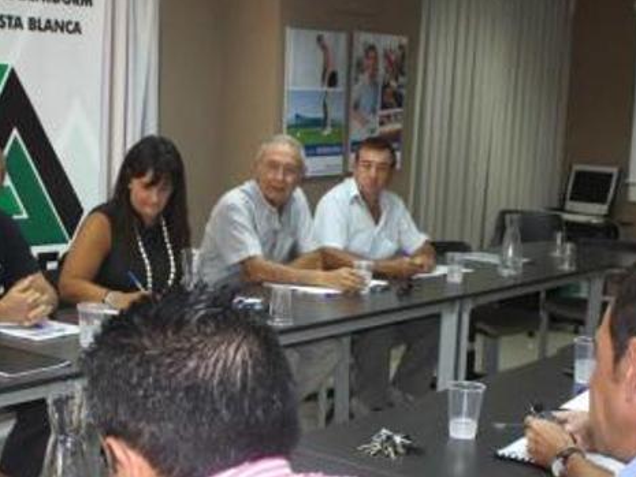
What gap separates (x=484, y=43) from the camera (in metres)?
7.77

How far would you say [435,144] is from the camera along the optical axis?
7325 millimetres

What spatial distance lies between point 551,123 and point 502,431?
684 cm

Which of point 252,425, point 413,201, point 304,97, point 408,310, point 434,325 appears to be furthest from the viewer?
point 413,201

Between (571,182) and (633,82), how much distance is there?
95 cm

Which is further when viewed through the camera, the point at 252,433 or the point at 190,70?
the point at 190,70

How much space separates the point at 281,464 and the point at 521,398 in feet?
6.09

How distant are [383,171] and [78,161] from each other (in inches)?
57.0

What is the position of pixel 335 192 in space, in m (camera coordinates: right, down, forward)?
(0.08, -0.21, 4.88)

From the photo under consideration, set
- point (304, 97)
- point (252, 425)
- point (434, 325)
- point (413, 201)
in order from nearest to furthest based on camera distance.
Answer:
point (252, 425), point (434, 325), point (304, 97), point (413, 201)

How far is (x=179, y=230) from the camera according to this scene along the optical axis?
12.8 ft

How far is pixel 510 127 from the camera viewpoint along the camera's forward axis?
831 centimetres

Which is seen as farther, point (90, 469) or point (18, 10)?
point (18, 10)

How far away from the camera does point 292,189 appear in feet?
14.8

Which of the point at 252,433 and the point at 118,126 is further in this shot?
the point at 118,126

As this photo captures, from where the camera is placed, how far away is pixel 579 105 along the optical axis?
9.16m

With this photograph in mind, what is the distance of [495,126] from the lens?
8058mm

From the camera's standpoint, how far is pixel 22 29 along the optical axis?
15.5 ft

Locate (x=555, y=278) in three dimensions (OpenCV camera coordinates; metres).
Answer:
(1.11, 0.19, 5.03)

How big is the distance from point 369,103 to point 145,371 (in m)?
5.51

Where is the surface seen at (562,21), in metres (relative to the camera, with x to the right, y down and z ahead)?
(2.00, -1.78, 8.85)

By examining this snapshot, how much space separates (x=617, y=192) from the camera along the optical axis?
8.96 m

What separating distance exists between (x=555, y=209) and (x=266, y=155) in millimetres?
5126
